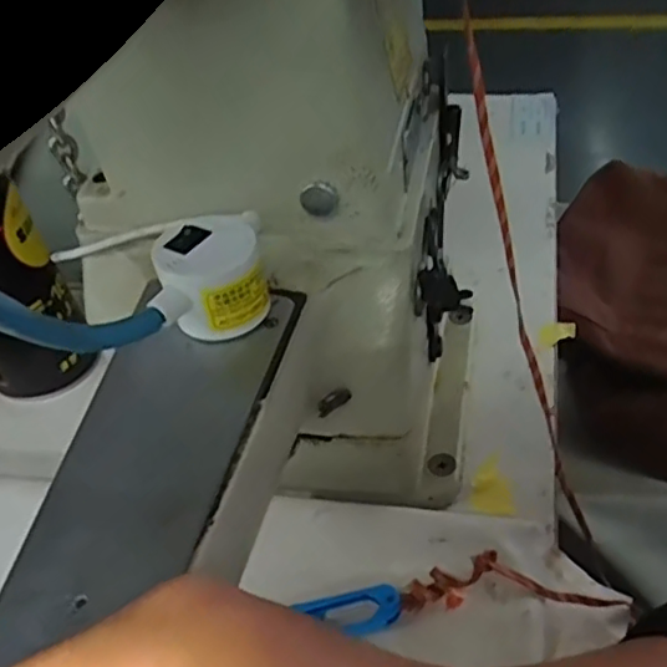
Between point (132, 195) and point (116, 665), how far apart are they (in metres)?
0.21

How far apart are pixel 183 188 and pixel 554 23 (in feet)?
7.12

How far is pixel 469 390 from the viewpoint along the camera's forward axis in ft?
1.44

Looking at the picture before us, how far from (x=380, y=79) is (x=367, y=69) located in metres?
0.01

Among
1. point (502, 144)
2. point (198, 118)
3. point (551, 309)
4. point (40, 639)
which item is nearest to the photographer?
point (40, 639)

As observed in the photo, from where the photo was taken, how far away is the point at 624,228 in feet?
2.40

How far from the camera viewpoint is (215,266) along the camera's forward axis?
26.5cm

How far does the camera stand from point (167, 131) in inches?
11.87

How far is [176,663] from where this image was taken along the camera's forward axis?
0.460ft

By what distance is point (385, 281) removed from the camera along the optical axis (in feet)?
1.00

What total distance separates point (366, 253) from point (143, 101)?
10.1 centimetres

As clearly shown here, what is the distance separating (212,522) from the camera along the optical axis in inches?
8.86

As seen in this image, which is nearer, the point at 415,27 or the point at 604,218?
the point at 415,27

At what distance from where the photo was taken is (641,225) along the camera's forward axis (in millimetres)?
730

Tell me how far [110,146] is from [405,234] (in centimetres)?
12.1

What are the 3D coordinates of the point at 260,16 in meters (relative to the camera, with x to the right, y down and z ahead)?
(-0.024, -0.108, 0.264)

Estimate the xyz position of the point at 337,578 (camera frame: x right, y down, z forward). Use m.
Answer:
(0.002, 0.117, 0.343)

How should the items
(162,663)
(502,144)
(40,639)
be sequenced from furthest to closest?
1. (502,144)
2. (40,639)
3. (162,663)

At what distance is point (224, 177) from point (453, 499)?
0.678 feet

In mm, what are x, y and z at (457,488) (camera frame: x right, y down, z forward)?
(68, 86, 395)

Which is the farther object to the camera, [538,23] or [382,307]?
[538,23]

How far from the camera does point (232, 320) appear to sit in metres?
0.27

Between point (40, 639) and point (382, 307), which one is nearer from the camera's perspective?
point (40, 639)
